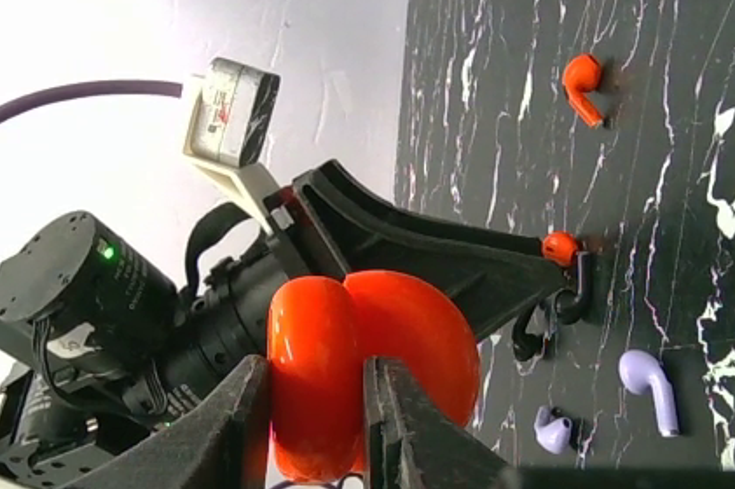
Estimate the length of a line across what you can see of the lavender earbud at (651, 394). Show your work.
Physical size ~ 3.1 cm
Edges: (630, 352), (673, 436)
Size in pixels = sqrt((673 - 630)**2 + (436 - 352)**2) = 94 px
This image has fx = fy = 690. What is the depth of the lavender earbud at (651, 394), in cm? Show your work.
Depth = focal length * physical size / size in pixels = 690 * 3.1 / 94 = 22.8 cm
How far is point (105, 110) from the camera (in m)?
0.737
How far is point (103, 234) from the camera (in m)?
0.282
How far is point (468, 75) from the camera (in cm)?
48.5
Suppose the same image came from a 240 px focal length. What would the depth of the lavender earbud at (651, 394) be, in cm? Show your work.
Depth = focal length * physical size / size in pixels = 240 * 3.1 / 94 = 7.9 cm
